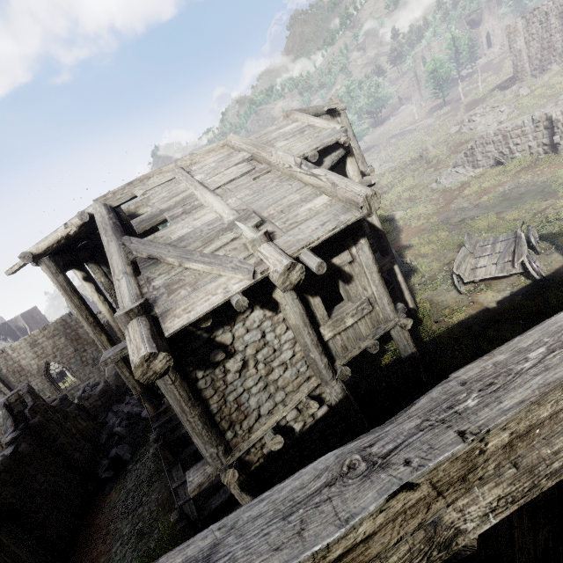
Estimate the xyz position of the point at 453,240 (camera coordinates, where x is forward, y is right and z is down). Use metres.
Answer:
(14.73, 9.00, -2.14)

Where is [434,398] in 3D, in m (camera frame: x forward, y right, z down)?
(1.77, 0.96, 0.73)

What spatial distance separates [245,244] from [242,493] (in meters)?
4.87

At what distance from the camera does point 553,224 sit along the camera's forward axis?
1098 centimetres

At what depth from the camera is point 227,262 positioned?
515 centimetres

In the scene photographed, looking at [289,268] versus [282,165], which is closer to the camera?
[289,268]

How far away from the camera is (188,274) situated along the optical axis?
208 inches

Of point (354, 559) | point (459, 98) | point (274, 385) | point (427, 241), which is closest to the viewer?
point (354, 559)

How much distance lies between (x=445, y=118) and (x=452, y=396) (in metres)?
52.7

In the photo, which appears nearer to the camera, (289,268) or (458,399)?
(458,399)

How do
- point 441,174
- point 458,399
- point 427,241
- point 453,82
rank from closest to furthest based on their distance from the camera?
1. point 458,399
2. point 427,241
3. point 441,174
4. point 453,82

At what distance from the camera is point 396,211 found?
23500 millimetres

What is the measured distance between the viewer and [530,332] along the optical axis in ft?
6.35

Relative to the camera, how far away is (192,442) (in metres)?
12.4

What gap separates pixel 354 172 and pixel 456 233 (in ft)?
31.0

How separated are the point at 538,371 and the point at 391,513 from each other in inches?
46.5

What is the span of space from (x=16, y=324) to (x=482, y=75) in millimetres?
100425

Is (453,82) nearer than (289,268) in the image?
No

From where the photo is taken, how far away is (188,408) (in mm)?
4996

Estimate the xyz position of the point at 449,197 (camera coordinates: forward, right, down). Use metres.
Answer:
(19.86, 11.88, -5.93)

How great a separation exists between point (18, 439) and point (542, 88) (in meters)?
44.6

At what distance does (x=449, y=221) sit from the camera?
1689 centimetres

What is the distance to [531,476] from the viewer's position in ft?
5.35
